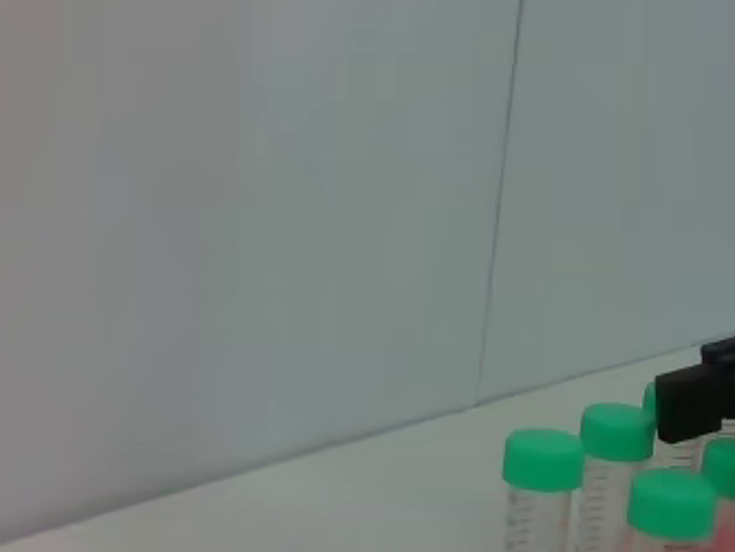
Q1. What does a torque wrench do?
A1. It tightens a fastener to a chosen torque.

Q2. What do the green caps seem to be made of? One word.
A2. Plastic

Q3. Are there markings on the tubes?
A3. Yes, the tubes have printed graduation lines.

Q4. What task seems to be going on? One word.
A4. Grasping

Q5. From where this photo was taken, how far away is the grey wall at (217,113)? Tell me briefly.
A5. Looks like 56.8 cm.

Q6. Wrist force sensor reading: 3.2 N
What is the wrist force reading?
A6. The wrist force reading is 3.2 N.

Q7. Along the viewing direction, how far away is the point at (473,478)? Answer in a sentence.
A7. I'd estimate 63.5 cm.

